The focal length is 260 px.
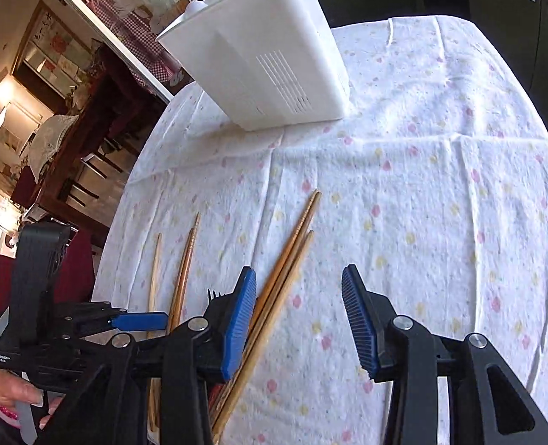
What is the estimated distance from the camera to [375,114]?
220 mm

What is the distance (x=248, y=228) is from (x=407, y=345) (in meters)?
0.193

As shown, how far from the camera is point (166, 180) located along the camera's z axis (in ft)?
1.157

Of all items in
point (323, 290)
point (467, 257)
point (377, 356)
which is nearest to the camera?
point (377, 356)

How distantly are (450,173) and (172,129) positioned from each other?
42.9 cm

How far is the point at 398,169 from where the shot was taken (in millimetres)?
193

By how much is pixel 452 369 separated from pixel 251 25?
0.763 ft

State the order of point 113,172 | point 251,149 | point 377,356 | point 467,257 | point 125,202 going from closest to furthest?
point 377,356
point 467,257
point 251,149
point 125,202
point 113,172

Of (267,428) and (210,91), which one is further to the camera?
(210,91)

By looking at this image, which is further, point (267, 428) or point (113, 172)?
point (113, 172)

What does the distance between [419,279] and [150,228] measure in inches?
12.47

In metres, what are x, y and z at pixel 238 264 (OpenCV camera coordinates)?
(-0.032, 0.038, 0.232)

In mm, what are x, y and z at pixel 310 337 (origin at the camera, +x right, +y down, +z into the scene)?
(25, 83, 176)

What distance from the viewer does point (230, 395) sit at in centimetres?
17.9

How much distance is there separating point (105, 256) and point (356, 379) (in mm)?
409

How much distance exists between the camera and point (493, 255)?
0.131m

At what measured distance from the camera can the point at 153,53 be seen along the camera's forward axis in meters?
1.079

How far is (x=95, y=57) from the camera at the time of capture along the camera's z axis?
1748mm

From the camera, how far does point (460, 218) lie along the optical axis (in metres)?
0.153

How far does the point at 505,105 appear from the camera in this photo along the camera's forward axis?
0.513 feet

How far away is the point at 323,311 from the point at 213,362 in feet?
0.427

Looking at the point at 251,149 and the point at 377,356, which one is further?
the point at 251,149

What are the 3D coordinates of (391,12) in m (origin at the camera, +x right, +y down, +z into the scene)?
(0.764, -1.415, 1.205)
